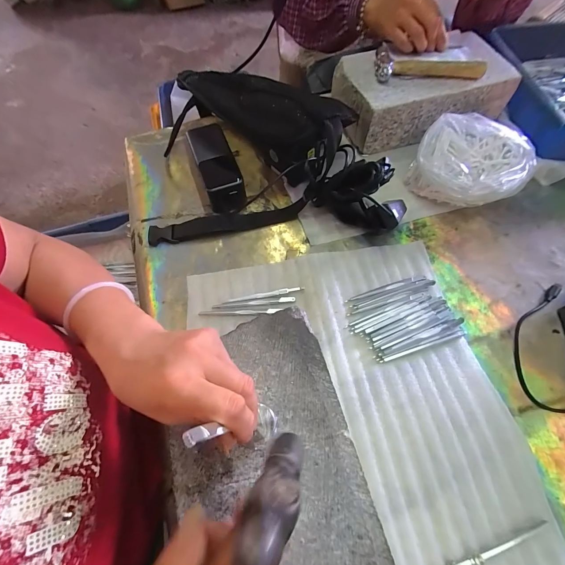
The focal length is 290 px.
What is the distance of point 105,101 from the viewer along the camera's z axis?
148.8 cm

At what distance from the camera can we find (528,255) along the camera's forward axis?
0.389m

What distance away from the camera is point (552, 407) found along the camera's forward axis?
0.303 meters

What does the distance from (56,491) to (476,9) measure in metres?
0.816

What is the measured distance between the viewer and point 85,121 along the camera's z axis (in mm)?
1435

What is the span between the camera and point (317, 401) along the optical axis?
0.840 feet

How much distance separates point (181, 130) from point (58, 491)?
0.524m

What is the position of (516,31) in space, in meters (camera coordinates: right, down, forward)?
(0.418, -0.447, 0.515)

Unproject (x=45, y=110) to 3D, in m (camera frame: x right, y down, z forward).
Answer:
(-1.234, -0.895, 1.489)

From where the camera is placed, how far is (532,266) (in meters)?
0.380

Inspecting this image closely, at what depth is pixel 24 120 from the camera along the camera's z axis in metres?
1.485

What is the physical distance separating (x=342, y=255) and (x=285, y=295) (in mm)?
97

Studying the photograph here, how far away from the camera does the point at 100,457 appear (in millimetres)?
217

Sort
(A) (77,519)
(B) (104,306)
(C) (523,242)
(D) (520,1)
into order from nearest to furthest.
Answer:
(A) (77,519) < (B) (104,306) < (C) (523,242) < (D) (520,1)

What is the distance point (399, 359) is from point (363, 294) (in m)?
0.086

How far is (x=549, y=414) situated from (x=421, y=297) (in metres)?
0.169

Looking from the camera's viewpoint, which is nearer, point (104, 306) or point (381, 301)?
point (104, 306)

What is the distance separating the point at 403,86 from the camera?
0.425 m

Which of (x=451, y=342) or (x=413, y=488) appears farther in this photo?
(x=451, y=342)

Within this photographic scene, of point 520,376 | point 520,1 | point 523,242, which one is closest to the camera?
point 520,376

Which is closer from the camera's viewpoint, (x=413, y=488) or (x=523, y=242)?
(x=413, y=488)

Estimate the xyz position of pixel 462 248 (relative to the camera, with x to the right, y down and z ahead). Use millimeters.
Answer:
(245, -47, 394)
